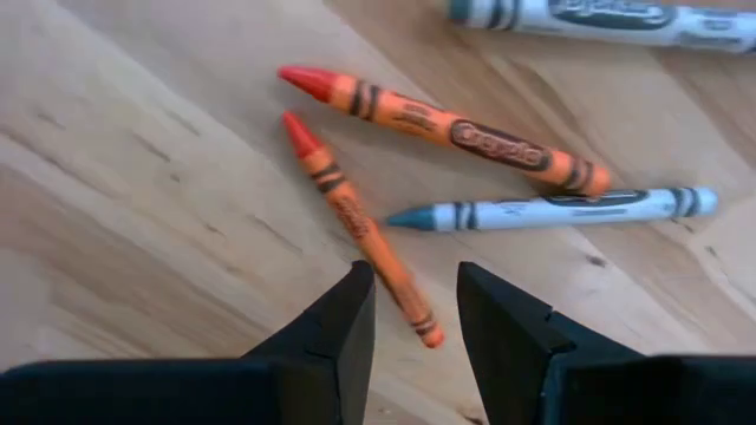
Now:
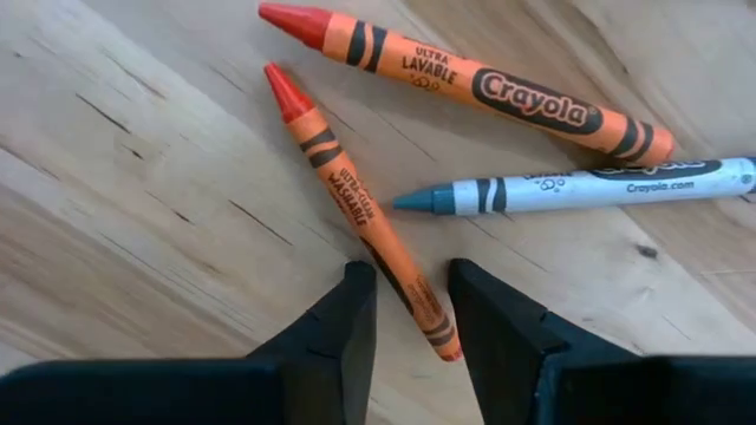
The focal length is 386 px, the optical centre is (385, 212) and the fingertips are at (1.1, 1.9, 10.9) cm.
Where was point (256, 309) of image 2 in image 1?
[269, 303]
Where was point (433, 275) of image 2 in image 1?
[420, 278]
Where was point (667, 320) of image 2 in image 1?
[615, 316]
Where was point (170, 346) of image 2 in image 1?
[197, 330]
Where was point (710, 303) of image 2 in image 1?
[649, 303]
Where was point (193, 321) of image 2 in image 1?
[217, 311]
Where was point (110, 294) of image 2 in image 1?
[149, 289]
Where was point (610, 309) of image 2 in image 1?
[567, 307]
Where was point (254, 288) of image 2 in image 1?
[269, 286]
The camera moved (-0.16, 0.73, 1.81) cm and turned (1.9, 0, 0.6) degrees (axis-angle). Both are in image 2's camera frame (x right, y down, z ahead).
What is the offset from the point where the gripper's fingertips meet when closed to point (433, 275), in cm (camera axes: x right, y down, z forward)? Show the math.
Match in image 1: (420, 278)
Lens distortion: small
With the camera's turn undone = (420, 278) rotated by (-1.9, 0, -0.6) degrees = (421, 291)
Disparity in y = 291 − 275 = 16 px
Pixels from centre = 291 − 212 = 79 px
Depth = (focal length × move down − pixels from centre × move ahead) ÷ disparity = (386 × 0.73 − 79 × 1.81) ÷ 16 = (281.78 − 142.99) ÷ 16 = 138.79 ÷ 16 = 8.7 cm
Right of the camera = (x − centre x) × depth ÷ focal length = (433 − 385) × 8.7 ÷ 386 = 1.1 cm
Down from the camera = (y − centre y) × depth ÷ focal length = (275 − 212) × 8.7 ÷ 386 = 1.4 cm
Offset = (right, down, depth) − fingertips = (1.1, 1.4, 8.7) − (1.1, 1.9, 10.9) = (0.0, -0.5, -2.2) cm
If I closed now, would that point be between the fingertips? maybe
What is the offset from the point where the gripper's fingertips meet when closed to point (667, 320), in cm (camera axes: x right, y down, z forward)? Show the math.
Match in image 1: (615, 316)
Lens distortion: small
With the camera's turn undone = (615, 316) rotated by (-1.9, 0, -0.6) degrees = (618, 327)
Disparity in x = 618 − 667 = -49 px
Pixels from centre = 618 − 385 = 233 px
Depth = (focal length × move right − pixels from centre × move ahead) ÷ disparity = (386 × (-0.16) − 233 × 1.81) ÷ (-49) = (-61.76 − 421.73) ÷ (-49) = -483.49 ÷ (-49) = 9.9 cm
Right of the camera = (x − centre x) × depth ÷ focal length = (667 − 385) × 9.9 ÷ 386 = 7.2 cm
Down from the camera = (y − centre y) × depth ÷ focal length = (320 − 212) × 9.9 ÷ 386 = 2.8 cm
Offset = (right, down, depth) − fingertips = (7.2, 2.8, 9.9) − (1.1, 1.9, 10.9) = (6.1, 0.9, -1.0) cm
If I closed now, would that point be between the fingertips? no
